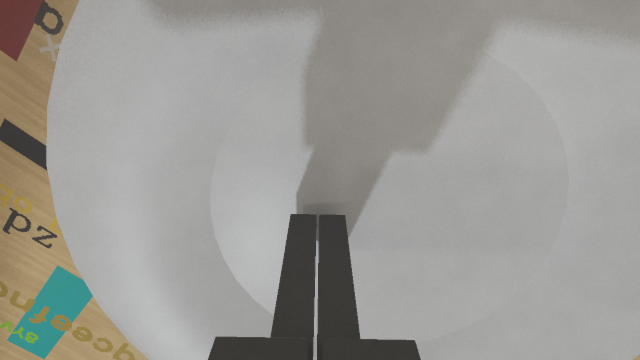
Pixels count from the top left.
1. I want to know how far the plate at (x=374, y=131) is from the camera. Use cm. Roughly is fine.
12 cm
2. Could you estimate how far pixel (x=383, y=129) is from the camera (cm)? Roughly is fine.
12 cm
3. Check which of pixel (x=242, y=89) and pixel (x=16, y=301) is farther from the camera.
Pixel (x=16, y=301)
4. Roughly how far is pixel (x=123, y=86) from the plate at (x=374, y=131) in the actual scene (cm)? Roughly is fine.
8 cm
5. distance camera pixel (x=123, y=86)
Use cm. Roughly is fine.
10 cm
